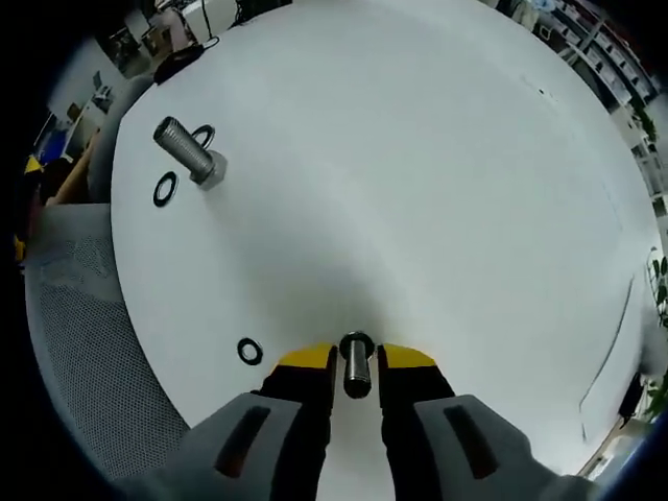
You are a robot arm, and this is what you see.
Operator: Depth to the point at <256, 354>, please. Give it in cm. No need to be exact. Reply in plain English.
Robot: 12 centimeters from the camera.
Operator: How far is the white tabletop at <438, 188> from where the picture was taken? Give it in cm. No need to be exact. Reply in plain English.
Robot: Maybe 14 centimeters.
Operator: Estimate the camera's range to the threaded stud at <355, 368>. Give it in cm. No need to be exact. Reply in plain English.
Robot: About 8 centimeters from the camera.
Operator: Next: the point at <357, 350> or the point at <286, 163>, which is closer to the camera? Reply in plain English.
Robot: The point at <357, 350> is closer.
